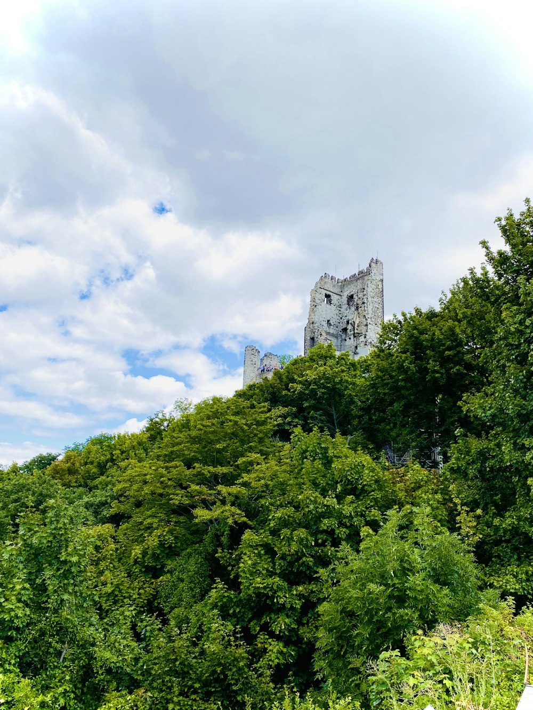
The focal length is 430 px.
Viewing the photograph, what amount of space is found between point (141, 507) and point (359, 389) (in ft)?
40.7

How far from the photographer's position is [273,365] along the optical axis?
2339 inches

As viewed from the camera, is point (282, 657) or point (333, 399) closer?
point (282, 657)

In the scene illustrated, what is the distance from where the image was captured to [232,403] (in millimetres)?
18641

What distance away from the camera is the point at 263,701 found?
8953 millimetres

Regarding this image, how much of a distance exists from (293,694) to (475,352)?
44.4 feet

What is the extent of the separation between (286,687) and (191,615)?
3.89 m

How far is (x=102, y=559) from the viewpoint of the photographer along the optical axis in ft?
47.1

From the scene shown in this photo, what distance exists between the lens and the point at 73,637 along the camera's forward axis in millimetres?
8383

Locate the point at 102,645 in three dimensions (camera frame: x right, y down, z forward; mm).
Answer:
(-3403, 6000, 8836)

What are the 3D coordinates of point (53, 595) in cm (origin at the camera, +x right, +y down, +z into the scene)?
(-407, 459, 816)

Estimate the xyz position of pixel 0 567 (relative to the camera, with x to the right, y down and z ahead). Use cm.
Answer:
(-485, 388, 778)

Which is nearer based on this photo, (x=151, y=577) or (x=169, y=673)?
(x=169, y=673)

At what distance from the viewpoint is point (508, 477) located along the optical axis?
1149 cm

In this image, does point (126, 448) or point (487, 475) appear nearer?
point (487, 475)

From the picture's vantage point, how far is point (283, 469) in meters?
14.1

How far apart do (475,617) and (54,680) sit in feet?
24.1

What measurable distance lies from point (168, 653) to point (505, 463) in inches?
351

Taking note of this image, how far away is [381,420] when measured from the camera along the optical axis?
22.3m

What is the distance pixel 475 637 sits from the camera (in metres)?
6.02

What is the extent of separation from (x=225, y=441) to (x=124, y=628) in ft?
25.2

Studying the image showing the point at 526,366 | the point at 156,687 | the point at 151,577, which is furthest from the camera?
the point at 151,577

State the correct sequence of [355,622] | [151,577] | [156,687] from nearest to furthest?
[355,622], [156,687], [151,577]
